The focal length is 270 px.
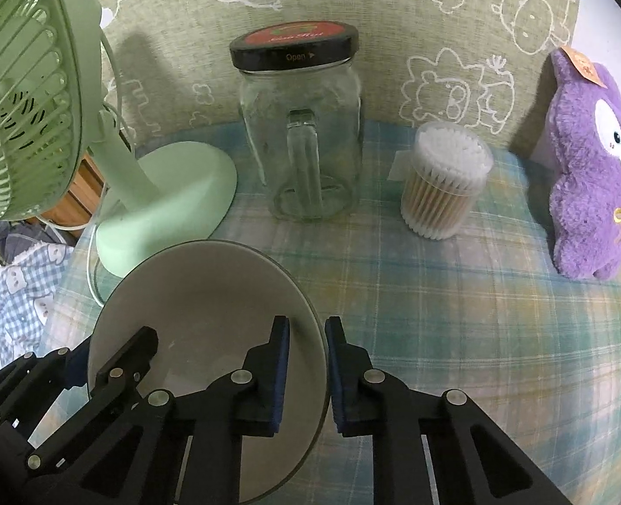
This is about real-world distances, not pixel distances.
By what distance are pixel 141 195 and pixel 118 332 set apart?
0.146 m

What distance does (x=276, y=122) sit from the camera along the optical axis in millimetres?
126

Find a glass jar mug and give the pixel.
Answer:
[302, 143]

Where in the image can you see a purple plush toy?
(590,168)

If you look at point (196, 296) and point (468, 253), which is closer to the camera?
point (196, 296)

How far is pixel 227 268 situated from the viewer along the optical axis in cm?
13.3

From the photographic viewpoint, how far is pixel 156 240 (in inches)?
7.80

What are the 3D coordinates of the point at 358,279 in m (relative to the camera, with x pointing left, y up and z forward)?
(-0.034, -0.019, 0.184)

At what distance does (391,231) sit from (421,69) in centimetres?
16.2

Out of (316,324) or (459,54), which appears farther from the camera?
(459,54)

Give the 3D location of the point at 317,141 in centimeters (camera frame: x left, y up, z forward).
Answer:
(-0.4, 5.7, 13.0)

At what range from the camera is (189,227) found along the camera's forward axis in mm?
206

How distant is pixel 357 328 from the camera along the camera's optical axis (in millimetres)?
167

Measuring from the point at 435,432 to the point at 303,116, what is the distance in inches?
5.57

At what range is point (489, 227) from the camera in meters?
0.196

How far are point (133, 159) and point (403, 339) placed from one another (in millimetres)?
258

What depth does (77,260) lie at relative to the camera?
21.9cm

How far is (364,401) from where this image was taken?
7.0 centimetres

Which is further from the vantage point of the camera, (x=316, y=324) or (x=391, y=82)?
(x=391, y=82)
